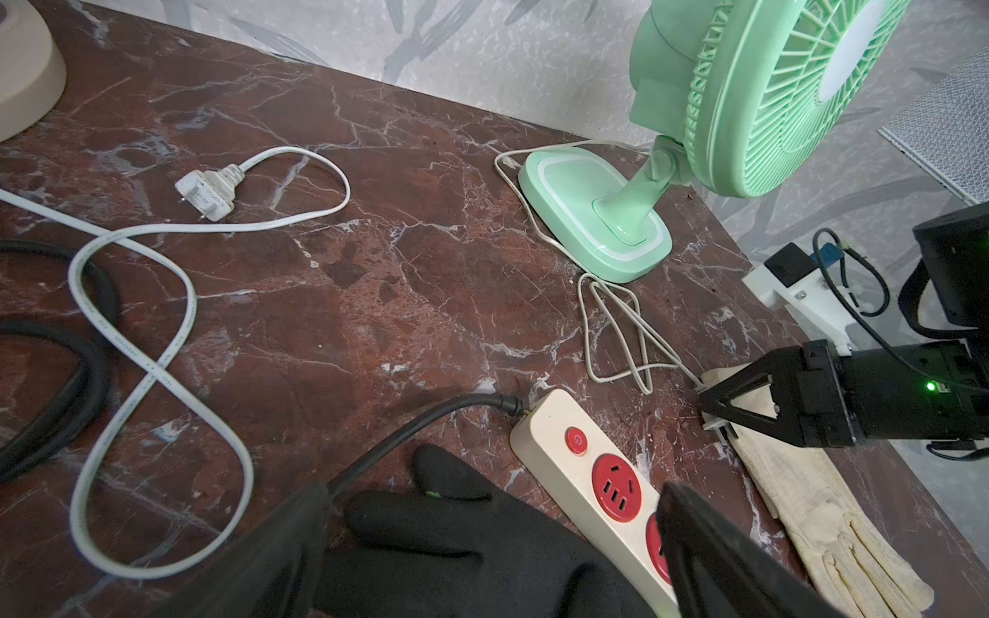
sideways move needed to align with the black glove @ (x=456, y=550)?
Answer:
19 mm left
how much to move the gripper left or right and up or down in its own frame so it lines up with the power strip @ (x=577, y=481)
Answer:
52 mm right, then 96 mm down
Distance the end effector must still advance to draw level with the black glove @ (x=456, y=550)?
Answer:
~43 mm
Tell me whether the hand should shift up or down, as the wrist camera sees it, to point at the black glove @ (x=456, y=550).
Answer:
down
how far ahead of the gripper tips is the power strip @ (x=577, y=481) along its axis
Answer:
~81 mm
